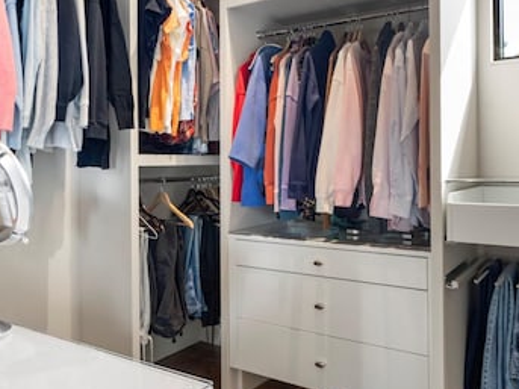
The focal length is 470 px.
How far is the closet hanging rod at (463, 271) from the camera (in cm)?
177.2
